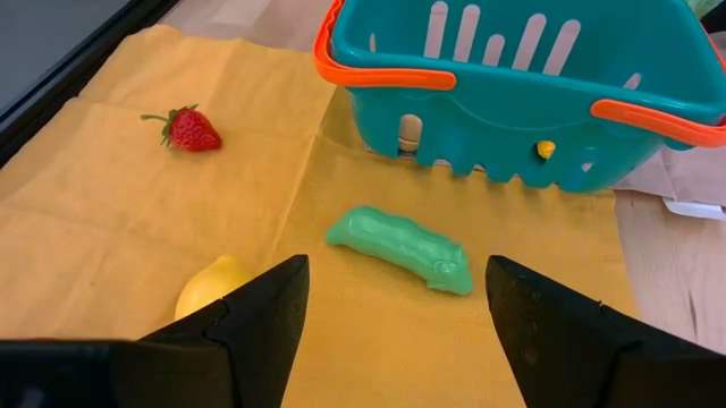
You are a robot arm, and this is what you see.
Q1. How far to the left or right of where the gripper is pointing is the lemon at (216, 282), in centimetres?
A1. 8 to the left

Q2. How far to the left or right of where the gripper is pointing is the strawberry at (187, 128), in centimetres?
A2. 14 to the left

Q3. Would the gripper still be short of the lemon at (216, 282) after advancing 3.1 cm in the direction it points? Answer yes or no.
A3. yes

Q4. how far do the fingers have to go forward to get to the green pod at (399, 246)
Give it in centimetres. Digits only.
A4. 9

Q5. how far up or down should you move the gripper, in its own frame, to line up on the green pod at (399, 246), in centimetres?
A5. 4 down

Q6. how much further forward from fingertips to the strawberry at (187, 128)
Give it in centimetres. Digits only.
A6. 17

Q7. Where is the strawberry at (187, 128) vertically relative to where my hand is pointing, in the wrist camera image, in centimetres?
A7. 2 up

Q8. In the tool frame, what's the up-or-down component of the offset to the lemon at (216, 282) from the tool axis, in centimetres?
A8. 4 down

